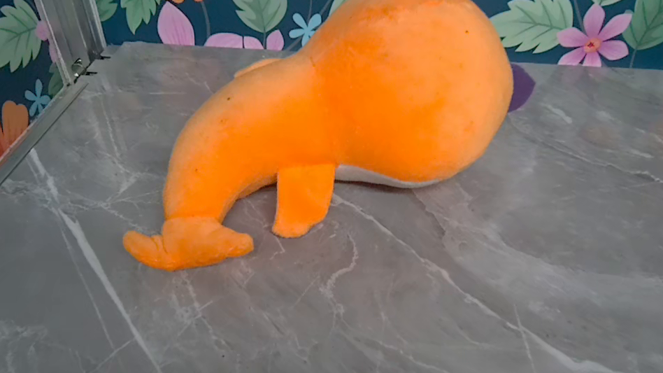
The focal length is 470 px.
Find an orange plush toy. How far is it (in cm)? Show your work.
Location: (387, 102)
Endpoints: (167, 177), (502, 46)
Size in pixels = sqrt((502 - 167)**2 + (177 - 46)**2) = 360 px
True size ~ 18.4 cm
Distance from the camera = focal length * true size / size in pixels = 470 * 18.4 / 360 = 24.0 cm
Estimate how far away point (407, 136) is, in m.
0.237
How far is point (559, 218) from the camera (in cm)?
27.1
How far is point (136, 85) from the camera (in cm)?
38.6
